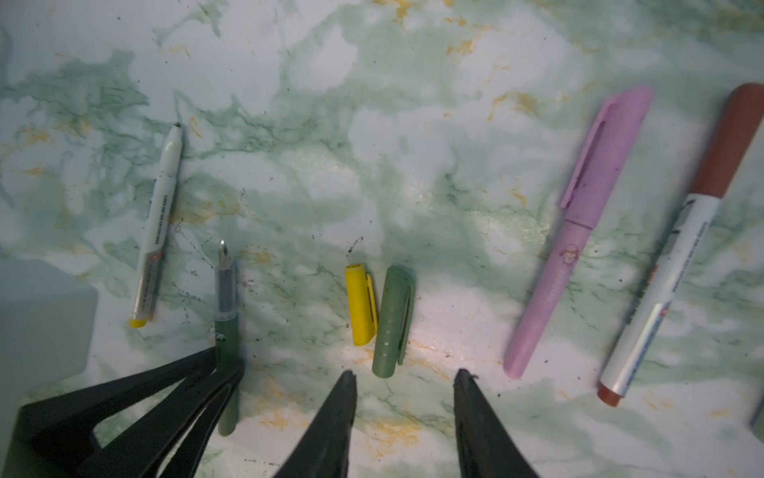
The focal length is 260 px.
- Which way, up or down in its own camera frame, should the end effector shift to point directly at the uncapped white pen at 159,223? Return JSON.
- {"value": "up"}
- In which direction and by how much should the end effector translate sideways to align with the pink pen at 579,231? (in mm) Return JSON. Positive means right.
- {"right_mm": 80}
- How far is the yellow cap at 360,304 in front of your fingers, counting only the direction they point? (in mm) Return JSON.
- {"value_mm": 52}
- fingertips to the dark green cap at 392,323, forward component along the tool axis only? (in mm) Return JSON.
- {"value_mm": 45}
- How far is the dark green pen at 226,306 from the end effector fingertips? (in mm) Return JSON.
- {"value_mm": 132}
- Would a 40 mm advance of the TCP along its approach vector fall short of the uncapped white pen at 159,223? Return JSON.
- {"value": true}
